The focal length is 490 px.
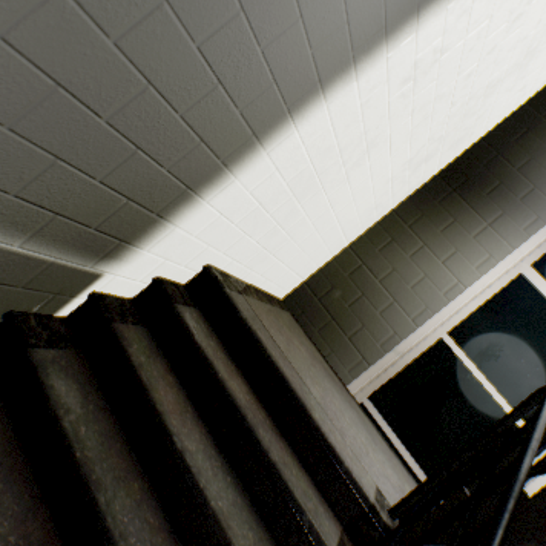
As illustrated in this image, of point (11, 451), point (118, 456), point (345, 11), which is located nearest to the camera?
point (345, 11)

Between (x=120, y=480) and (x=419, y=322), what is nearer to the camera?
(x=120, y=480)

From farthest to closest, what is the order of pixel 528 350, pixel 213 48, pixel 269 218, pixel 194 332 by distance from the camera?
1. pixel 528 350
2. pixel 269 218
3. pixel 194 332
4. pixel 213 48

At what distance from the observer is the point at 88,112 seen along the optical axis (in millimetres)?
1262

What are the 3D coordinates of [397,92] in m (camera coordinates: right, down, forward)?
(0.63, -0.92, 2.38)

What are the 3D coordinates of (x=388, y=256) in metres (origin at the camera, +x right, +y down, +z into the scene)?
(0.99, -0.16, 4.25)

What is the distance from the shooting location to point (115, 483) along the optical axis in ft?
5.84

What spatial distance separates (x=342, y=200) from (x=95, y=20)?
2367mm

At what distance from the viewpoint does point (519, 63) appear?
321cm

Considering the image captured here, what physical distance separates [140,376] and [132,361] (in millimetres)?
69

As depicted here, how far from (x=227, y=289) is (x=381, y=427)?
2.27m

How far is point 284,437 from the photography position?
2.46 metres

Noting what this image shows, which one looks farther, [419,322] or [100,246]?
[419,322]

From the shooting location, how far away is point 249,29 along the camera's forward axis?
4.47ft

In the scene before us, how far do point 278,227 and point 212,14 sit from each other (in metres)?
1.74

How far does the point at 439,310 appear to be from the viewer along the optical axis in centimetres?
408

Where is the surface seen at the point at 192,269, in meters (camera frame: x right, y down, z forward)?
(-0.43, -0.03, 2.61)

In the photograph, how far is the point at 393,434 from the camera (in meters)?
4.22

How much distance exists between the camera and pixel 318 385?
308 centimetres

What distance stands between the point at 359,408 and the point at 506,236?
1819mm

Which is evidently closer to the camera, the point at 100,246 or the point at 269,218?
the point at 100,246

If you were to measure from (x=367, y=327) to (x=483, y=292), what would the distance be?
1014mm

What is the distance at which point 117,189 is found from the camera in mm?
1629
